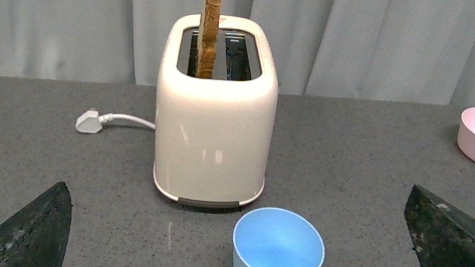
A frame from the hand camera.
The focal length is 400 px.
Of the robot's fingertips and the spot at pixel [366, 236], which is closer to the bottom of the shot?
the spot at pixel [366, 236]
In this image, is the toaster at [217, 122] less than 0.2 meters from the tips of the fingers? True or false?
false
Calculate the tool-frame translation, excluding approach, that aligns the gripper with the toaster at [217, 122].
0.010 meters to the right, then 0.137 meters down
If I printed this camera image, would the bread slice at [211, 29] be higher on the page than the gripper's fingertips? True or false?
true
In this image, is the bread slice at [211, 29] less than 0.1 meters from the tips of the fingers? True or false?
false
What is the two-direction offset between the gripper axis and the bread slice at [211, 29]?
0.003 meters to the right, then 0.049 meters down
